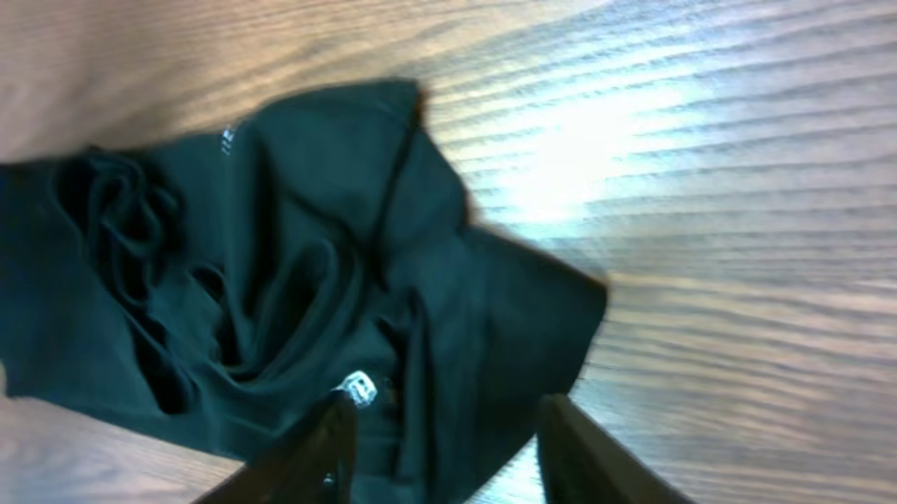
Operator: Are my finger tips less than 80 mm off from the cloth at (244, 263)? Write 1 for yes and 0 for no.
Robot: 0
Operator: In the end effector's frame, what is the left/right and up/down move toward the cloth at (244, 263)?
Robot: 92 mm left, then 21 mm down
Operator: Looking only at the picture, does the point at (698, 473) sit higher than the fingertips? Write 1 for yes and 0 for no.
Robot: 0
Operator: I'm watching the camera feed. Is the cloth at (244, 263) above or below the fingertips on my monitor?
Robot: above
